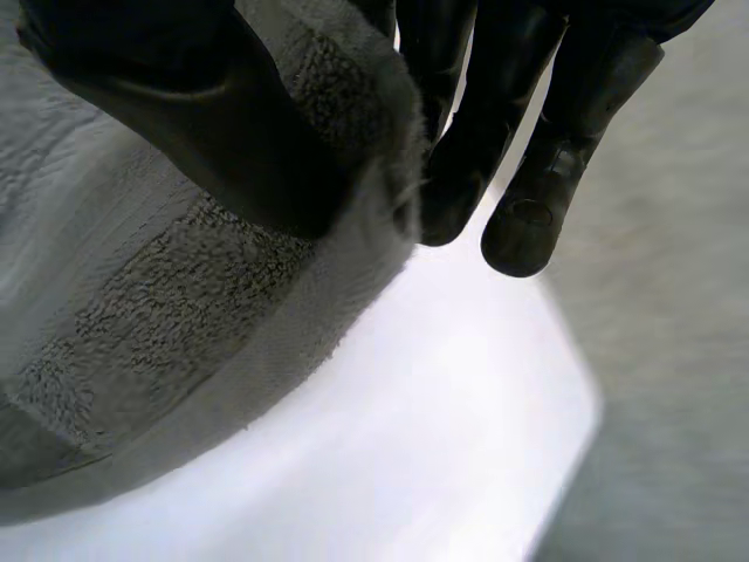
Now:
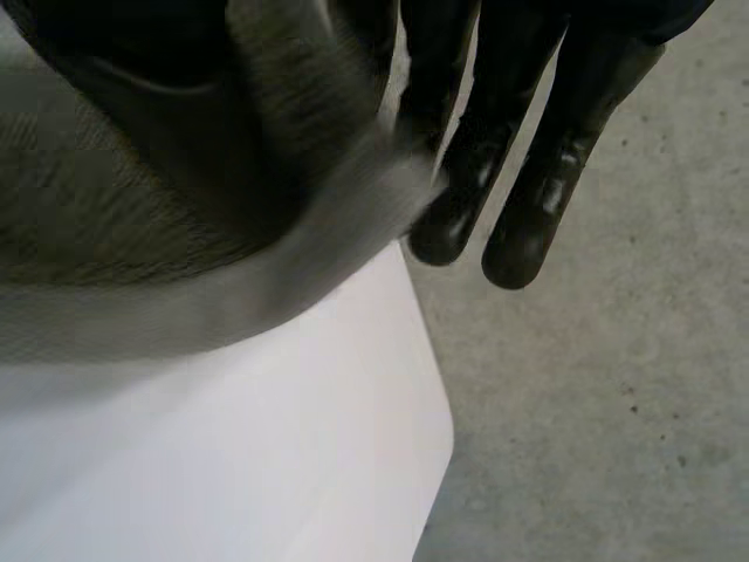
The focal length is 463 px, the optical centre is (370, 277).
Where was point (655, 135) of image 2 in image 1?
[744, 126]
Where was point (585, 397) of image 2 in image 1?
[719, 367]
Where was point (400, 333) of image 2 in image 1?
[533, 325]
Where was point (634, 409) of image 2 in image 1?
out of view
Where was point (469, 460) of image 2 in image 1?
[617, 430]
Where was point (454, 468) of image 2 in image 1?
[605, 438]
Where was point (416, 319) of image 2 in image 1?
[547, 312]
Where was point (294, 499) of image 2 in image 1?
[455, 442]
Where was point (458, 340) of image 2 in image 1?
[589, 326]
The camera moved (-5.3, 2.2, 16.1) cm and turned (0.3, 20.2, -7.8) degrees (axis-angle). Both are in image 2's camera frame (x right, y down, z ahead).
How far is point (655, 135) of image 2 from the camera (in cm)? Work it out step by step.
Match in image 1: (744, 126)
Lens distortion: small
Without the rotation = (744, 126) rotated by (-0.3, -20.2, 7.8) degrees = (540, 189)
Shift in x = 540 − 655 = -115 px
Pixels from centre = 540 − 370 = 170 px
Depth = (focal length × move right − pixels from centre × move ahead) ÷ shift = (463 × (-5.3) − 170 × 16.1) ÷ (-115) = (-2453.9 − 2737) ÷ (-115) = -5190.9 ÷ (-115) = 45.1 cm
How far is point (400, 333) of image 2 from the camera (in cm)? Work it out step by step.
Match in image 1: (533, 325)
Lens distortion: small
Without the rotation = (533, 325) rotated by (-0.3, -20.2, 7.8) degrees = (356, 335)
Shift in x = 356 − 400 = -44 px
Pixels from centre = 356 − 370 = -14 px
Depth = (focal length × move right − pixels from centre × move ahead) ÷ shift = (463 × (-5.3) − (-14) × 16.1) ÷ (-44) = (-2453.9 − (-225.4)) ÷ (-44) = -2228.5 ÷ (-44) = 50.6 cm
